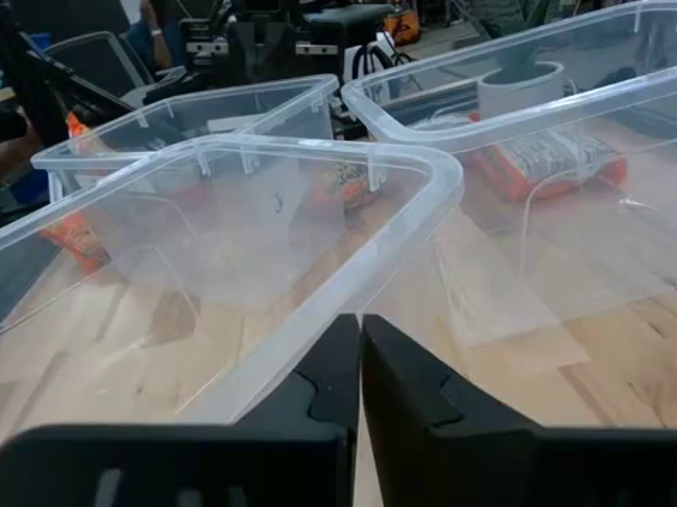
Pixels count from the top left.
[request] State how much farther from the camera point x=584, y=338 is than point x=334, y=210. Use a full sentence.
[reply] Point x=584, y=338 sits deeper in the scene than point x=334, y=210, by 4.6 cm.
[request] Quick check: how far is point x=52, y=206 from point x=334, y=210? Use a full sentence.
[reply] Point x=334, y=210 lies at a distance from point x=52, y=206 of about 13.8 cm.
[request] Work out whether point x=535, y=265 or point x=397, y=224 is the more distant one. Use a full sentence.
[reply] Between point x=535, y=265 and point x=397, y=224, the more distant from the lens is point x=535, y=265.
[request] How far from the camera would you say point x=632, y=158 is? Use a full sentence.
[reply] From the lens, point x=632, y=158 is about 24.6 cm away.
[request] Guess how far point x=635, y=107 is from the lens. Use a full sentence.
[reply] Measured from the camera, point x=635, y=107 is 22.4 cm away.
